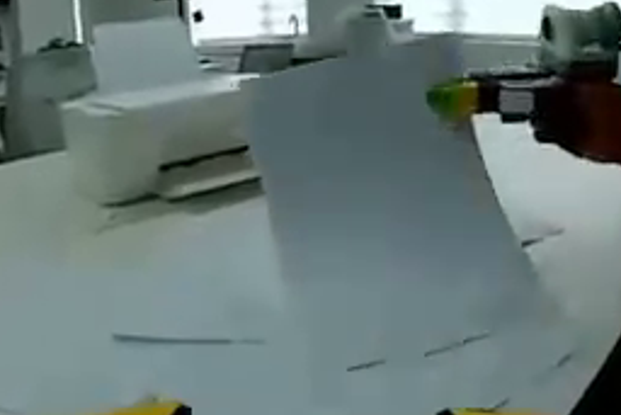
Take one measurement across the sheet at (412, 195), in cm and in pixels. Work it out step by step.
Actual size ≈ 21.4 cm
Edge pixels: (275, 235), (487, 174)
Size in pixels = √((487 - 275)² + (235 - 174)²) = 221 px
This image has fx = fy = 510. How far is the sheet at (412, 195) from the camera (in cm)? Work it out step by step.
Depth = focal length · actual size / size in pixels = 510 · 21.4 / 221 = 49.4 cm
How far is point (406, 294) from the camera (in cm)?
44.2
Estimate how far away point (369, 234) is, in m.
0.47
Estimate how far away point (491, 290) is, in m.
0.44
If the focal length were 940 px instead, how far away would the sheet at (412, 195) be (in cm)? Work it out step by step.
Depth = focal length · actual size / size in pixels = 940 · 21.4 / 221 = 91.0 cm
